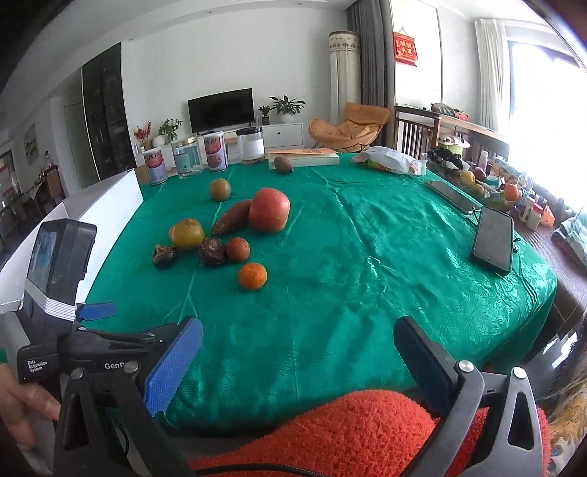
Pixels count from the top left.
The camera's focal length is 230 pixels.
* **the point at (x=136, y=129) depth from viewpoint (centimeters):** 223
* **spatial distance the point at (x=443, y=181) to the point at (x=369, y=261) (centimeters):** 44
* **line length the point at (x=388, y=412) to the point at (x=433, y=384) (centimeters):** 7
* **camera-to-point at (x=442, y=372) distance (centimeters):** 6
